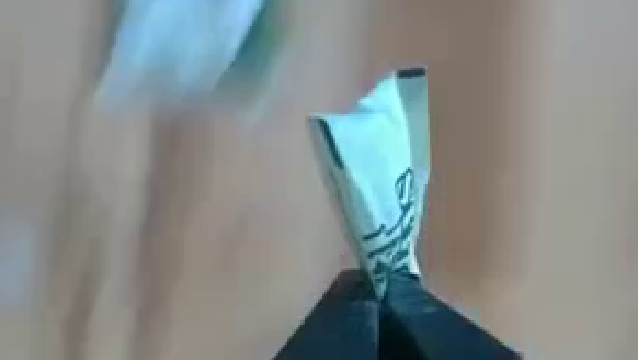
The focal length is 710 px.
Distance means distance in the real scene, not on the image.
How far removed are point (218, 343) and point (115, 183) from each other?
4.3 centimetres

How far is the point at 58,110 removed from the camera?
6.32 inches

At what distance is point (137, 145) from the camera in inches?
6.40

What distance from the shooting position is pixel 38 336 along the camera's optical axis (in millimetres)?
156

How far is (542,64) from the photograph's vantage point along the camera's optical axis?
17.9cm

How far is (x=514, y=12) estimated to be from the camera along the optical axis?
0.18 metres

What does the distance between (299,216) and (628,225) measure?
0.08 meters

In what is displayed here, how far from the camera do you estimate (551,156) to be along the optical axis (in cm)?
17.7

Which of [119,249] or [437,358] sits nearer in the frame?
[437,358]

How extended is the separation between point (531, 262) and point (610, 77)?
0.05 metres

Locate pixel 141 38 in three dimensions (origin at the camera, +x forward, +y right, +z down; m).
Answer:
(0.163, -0.041, -0.032)

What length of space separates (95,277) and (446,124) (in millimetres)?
90

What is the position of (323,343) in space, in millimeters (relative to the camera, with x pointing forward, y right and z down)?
(81, 0, 19)

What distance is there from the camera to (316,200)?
168 millimetres

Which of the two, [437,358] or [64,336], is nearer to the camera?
[437,358]

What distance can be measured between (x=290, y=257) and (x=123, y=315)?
4.0cm

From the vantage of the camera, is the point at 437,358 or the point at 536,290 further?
the point at 536,290

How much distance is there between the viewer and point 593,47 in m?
0.18

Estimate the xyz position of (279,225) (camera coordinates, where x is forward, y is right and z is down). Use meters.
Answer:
(0.166, -0.009, 0.011)

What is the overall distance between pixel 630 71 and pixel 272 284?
0.11 meters

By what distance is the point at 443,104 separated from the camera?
174 millimetres
